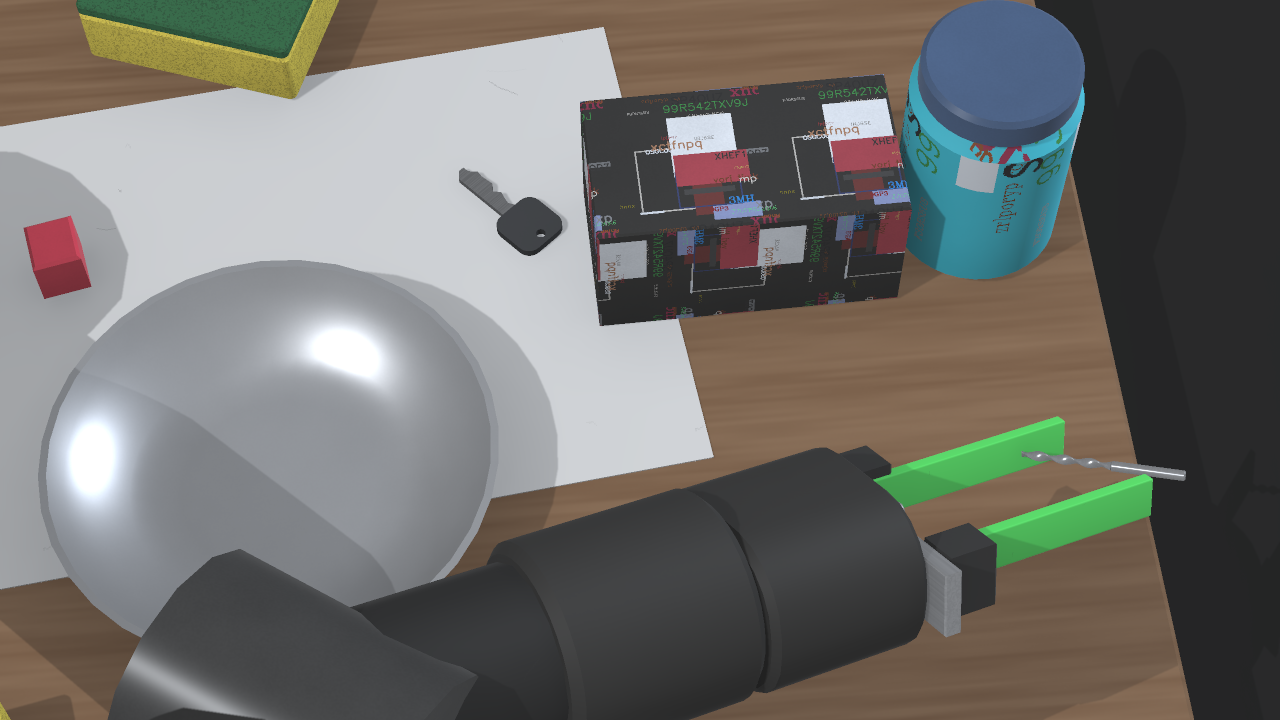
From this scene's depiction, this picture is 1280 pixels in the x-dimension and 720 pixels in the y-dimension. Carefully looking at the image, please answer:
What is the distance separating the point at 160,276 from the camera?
3.191 ft

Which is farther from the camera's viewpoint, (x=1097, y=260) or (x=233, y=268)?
(x=1097, y=260)

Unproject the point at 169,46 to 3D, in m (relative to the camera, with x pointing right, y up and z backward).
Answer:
(-0.200, 0.134, -1.008)

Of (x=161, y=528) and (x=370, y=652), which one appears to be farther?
(x=161, y=528)

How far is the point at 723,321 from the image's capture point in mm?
961

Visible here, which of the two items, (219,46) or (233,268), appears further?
(219,46)

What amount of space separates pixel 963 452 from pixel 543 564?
0.547 feet

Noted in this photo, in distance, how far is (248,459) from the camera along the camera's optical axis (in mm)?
923

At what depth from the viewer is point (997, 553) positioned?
0.72 metres

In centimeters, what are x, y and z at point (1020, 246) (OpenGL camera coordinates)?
(15.3, 4.6, -95.0)

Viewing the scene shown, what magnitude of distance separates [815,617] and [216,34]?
1.437 feet

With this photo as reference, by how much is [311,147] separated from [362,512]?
0.18 m

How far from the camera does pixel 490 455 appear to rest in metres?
0.89

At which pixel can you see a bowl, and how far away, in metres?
[269,439], 0.928 metres

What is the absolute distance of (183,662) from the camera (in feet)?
2.07

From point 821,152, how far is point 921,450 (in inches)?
4.85

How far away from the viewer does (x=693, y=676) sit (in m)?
0.68

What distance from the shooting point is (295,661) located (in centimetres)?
63.0
